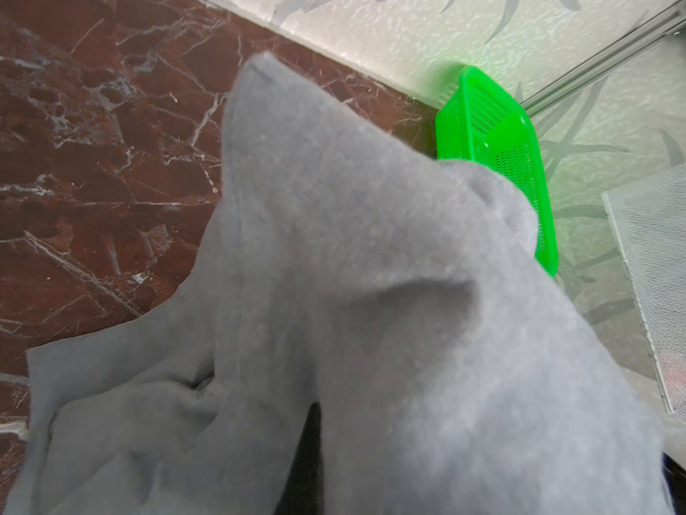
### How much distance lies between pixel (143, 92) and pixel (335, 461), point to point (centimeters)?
40.3 cm

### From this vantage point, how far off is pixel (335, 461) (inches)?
2.6 in

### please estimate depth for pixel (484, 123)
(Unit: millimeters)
677 mm

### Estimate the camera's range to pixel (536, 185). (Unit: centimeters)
63.2 cm

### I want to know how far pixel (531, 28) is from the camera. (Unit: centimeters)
53.7 cm

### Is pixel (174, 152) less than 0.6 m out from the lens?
yes

